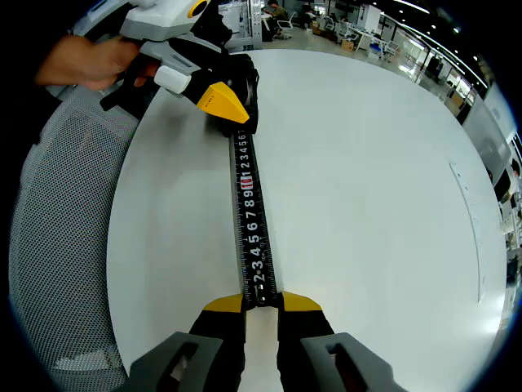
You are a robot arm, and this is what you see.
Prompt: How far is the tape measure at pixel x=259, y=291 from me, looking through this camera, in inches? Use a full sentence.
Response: The tape measure at pixel x=259, y=291 appears at a camera distance of 4.2 in.

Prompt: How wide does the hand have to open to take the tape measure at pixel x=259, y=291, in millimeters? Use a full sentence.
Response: The tape measure at pixel x=259, y=291 is roughly 23 mm across.

